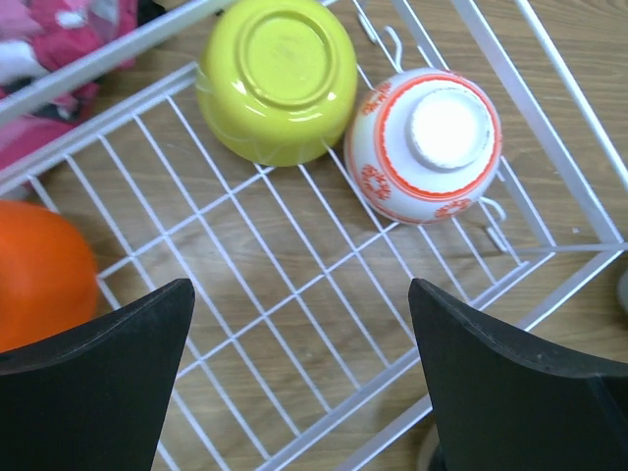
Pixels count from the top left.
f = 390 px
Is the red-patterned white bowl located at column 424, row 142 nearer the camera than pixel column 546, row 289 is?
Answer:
yes
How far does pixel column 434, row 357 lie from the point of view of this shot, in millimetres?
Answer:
119 mm
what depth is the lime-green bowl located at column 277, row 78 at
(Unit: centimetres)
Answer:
22.4 cm
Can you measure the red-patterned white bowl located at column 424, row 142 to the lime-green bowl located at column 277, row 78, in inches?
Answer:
3.7 in
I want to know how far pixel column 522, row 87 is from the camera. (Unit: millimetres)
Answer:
238 mm
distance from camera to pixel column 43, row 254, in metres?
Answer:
0.218 m
